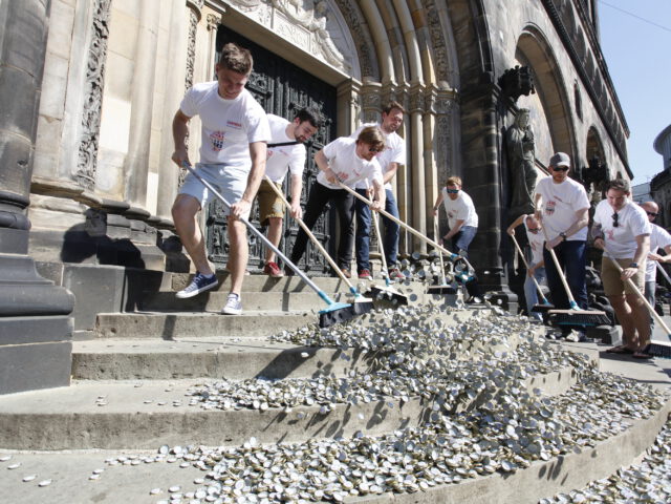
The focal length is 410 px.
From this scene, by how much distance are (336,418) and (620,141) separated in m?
32.7

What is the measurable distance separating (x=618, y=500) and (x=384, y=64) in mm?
7927

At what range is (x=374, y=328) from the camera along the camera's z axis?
2.55 m

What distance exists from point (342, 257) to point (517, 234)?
226 inches

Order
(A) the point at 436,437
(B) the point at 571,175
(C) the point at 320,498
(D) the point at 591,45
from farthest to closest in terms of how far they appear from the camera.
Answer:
(D) the point at 591,45 → (B) the point at 571,175 → (A) the point at 436,437 → (C) the point at 320,498

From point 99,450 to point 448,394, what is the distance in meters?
1.59

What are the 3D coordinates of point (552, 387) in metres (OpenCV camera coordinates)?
(1.40, 0.88, 2.67)

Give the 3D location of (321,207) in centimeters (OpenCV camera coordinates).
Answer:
(-15, -48, 445)

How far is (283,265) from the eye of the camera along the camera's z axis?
621 cm

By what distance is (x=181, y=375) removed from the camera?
221 cm

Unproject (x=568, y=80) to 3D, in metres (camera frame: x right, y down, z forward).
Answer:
(8.42, -6.19, 14.92)

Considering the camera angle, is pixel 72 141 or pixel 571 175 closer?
pixel 72 141

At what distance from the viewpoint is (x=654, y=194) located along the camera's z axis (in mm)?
44688

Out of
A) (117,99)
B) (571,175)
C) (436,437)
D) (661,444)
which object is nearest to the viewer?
(436,437)

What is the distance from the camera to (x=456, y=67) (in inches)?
354

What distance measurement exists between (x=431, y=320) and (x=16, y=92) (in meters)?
2.79

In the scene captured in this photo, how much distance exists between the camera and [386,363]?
2309 mm

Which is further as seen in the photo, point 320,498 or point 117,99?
point 117,99

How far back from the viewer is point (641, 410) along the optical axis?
247cm

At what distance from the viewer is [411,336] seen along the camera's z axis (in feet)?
8.04

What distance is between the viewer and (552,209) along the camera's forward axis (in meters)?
5.02

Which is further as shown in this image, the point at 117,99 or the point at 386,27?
the point at 386,27

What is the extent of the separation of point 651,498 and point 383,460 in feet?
3.65
